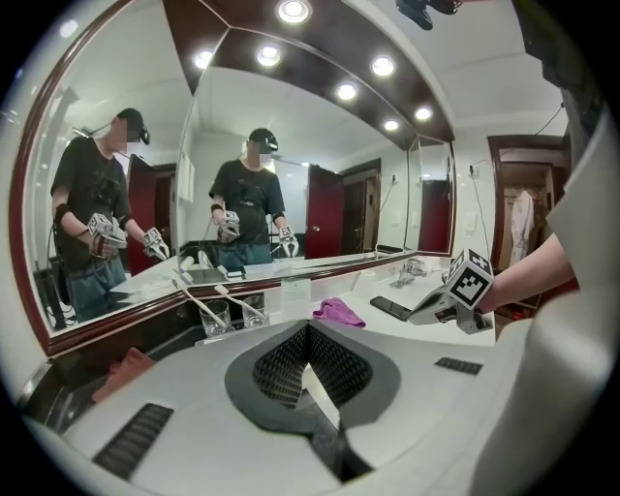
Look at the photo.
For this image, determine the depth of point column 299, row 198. Around 2394 millimetres.
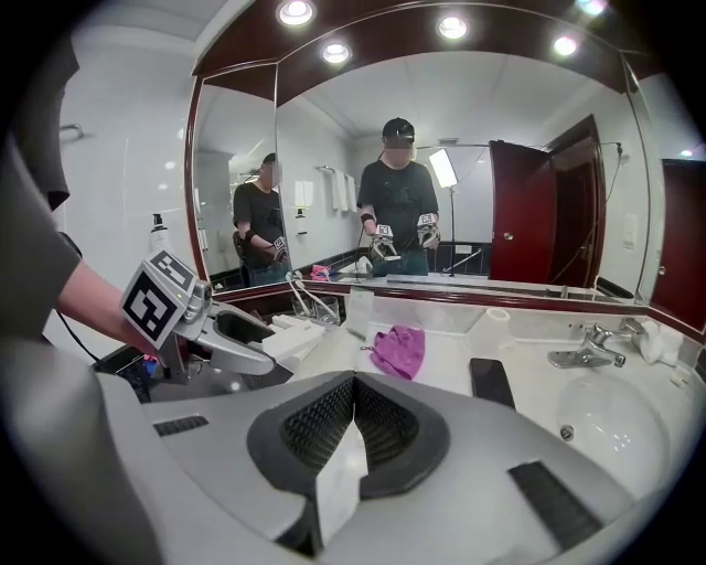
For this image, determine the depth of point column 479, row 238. Around 1809 millimetres.
